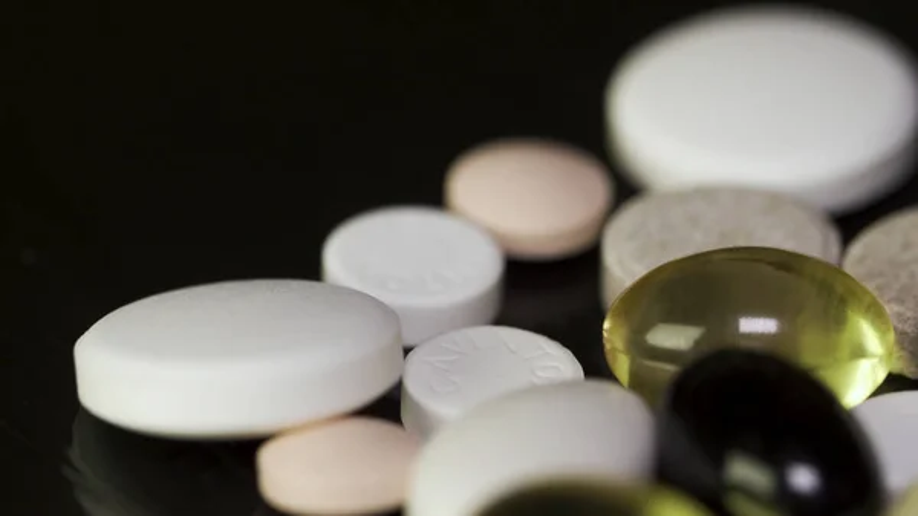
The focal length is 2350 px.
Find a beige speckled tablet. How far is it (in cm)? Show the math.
Location: (709, 228)
Endpoints: (605, 241), (828, 219)
Size in pixels = √((828 - 605)² + (241 - 219)²) = 224 px
Physical size ≈ 1.1 cm
Distance from the camera = focal length · physical size / size in pixels = 2350 · 1.1 / 224 = 11.5 cm
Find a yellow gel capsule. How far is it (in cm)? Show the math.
Location: (750, 320)
Endpoints: (606, 317), (891, 323)
Size in pixels = √((891 - 606)² + (323 - 317)²) = 285 px
Physical size ≈ 1.3 cm
Distance from the camera = focal length · physical size / size in pixels = 2350 · 1.3 / 285 = 10.7 cm
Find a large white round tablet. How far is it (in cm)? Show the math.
Location: (236, 357)
Endpoints: (77, 375), (398, 342)
Size in pixels = √((398 - 77)² + (375 - 342)²) = 323 px
Physical size ≈ 1.4 cm
Distance from the camera = focal length · physical size / size in pixels = 2350 · 1.4 / 323 = 10.2 cm
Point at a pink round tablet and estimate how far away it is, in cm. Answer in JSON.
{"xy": [533, 196], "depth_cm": 12.4}
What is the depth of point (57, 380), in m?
0.11
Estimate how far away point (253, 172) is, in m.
0.13
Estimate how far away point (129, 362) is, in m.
0.10
